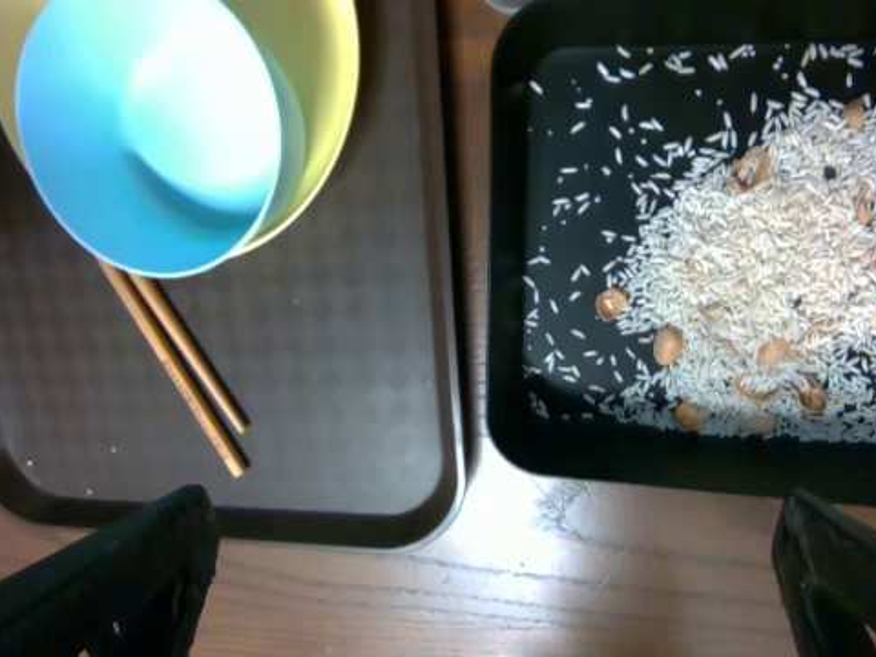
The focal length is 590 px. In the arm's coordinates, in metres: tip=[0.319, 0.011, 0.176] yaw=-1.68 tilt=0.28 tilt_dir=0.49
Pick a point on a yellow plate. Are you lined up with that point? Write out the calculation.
Yellow plate: pixel (303, 30)
Spot straight below the gripper: (554, 324)
Error right in the picture: about -0.115 m
Error up in the picture: about 0.131 m
Picture right, in the arm's axes = (cos(yaw), sin(yaw)) = (cos(-1.68), sin(-1.68)) = (-0.109, -0.994)
Picture up, in the arm's axes = (-sin(yaw), cos(yaw)) = (0.994, -0.109)
Move = error right * picture right + error up * picture up = -0.115 * (-0.109, -0.994) + 0.131 * (0.994, -0.109) = (0.143, 0.100) m
Target = tip + move = (0.319, 0.011) + (0.143, 0.100) = (0.462, 0.111) m
Distance to move = sqrt(0.143^2 + 0.100^2) = 0.174 m
Lined up (within 0.02 m)? 0.174 >= 0.02, so no
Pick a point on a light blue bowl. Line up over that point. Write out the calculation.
Light blue bowl: pixel (146, 99)
Spot straight below the gripper: (554, 324)
Error right in the picture: about -0.194 m
Error up in the picture: about 0.103 m
Picture right, in the arm's axes = (cos(yaw), sin(yaw)) = (cos(-1.68), sin(-1.68)) = (-0.109, -0.994)
Picture up, in the arm's axes = (-sin(yaw), cos(yaw)) = (0.994, -0.109)
Move = error right * picture right + error up * picture up = -0.194 * (-0.109, -0.994) + 0.103 * (0.994, -0.109) = (0.124, 0.182) m
Target = tip + move = (0.319, 0.011) + (0.124, 0.182) = (0.443, 0.193) m
Distance to move = sqrt(0.124^2 + 0.182^2) = 0.220 m
Lined up before the move (within 0.02 m)? 0.220 >= 0.02, so no
